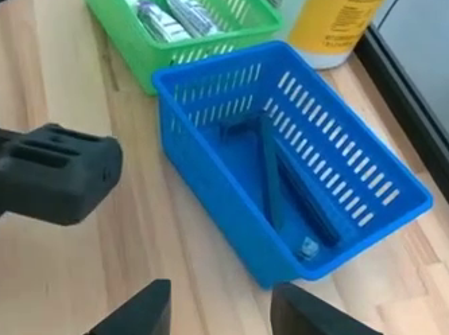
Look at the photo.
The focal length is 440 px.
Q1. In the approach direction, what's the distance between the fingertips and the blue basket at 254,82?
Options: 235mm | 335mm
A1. 235mm

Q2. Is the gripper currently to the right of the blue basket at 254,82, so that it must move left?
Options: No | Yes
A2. No

